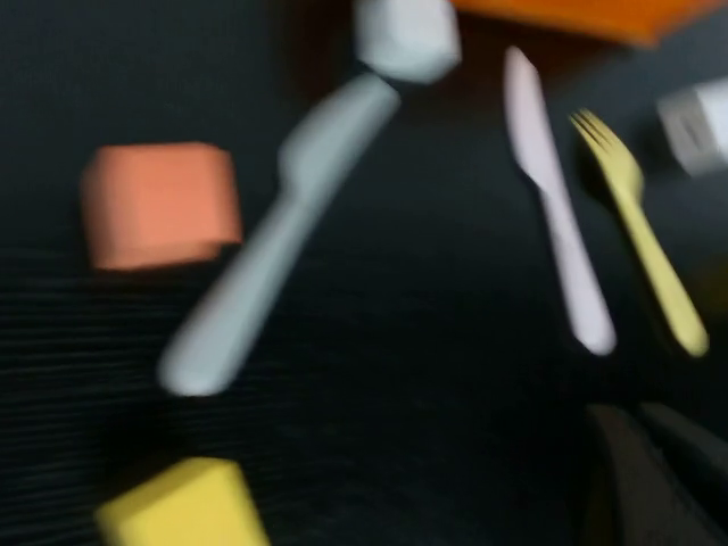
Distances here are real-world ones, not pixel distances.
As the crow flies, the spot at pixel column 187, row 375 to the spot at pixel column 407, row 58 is 20.0 centimeters.
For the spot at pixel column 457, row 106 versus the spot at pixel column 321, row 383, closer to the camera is the spot at pixel column 321, row 383.
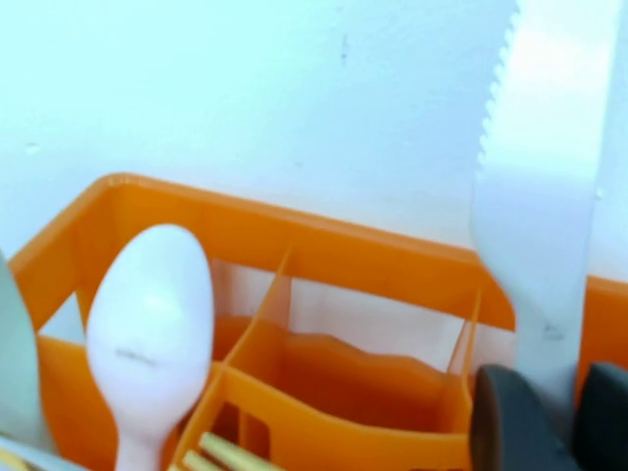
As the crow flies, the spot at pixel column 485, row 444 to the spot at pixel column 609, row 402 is 2.4 centimeters.
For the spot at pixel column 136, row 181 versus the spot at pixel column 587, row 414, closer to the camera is the spot at pixel column 587, row 414.
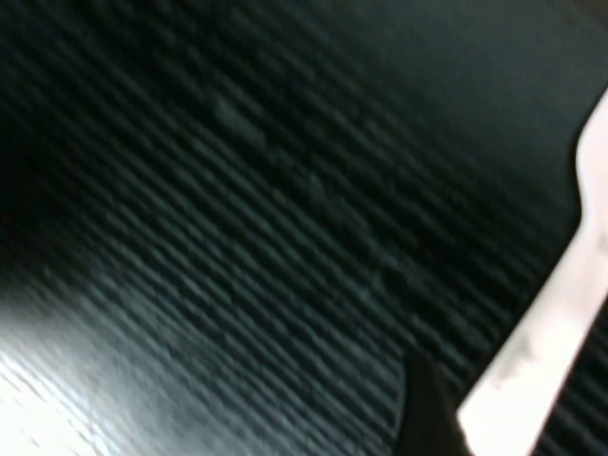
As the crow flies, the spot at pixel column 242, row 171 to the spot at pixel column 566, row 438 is 10.7 centimeters.
